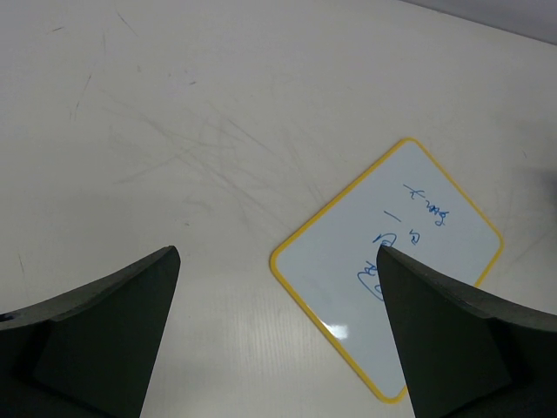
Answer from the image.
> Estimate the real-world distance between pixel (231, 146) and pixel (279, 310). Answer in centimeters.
19.8 cm.
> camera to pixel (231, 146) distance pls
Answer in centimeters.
41.0 cm.
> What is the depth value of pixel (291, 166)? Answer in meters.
0.425 m.
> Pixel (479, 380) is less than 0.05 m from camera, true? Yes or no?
No.
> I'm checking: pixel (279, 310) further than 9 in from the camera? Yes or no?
Yes.
